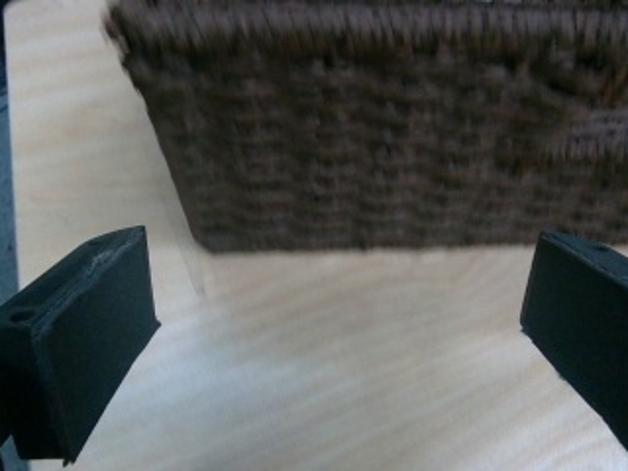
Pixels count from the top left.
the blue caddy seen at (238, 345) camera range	can't see any blue caddy
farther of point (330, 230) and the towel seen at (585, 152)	no towel visible
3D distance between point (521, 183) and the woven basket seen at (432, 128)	5.5 centimetres
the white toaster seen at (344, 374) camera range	white toaster not found
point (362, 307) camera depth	20.0 centimetres
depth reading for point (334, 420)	17.0 centimetres
